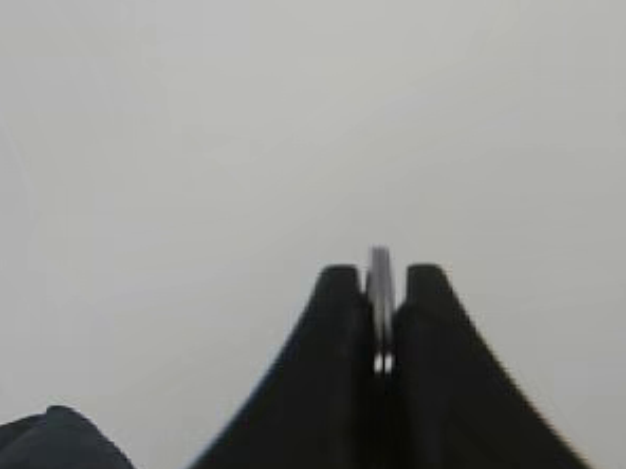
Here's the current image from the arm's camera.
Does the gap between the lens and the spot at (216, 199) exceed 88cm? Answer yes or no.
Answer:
no
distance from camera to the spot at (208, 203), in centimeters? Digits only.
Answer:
44.0
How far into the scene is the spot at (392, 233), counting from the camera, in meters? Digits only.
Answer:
0.403
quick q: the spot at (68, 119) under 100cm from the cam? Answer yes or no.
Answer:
yes
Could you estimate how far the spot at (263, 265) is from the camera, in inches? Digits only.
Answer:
16.3
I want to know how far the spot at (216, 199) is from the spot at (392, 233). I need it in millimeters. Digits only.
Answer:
82
